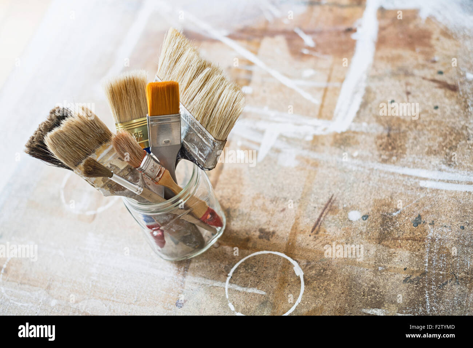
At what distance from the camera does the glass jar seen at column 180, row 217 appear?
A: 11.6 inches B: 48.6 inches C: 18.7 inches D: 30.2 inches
C
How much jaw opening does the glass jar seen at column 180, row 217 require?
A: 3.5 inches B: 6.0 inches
A
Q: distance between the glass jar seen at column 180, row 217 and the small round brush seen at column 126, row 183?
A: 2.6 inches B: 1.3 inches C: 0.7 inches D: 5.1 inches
A
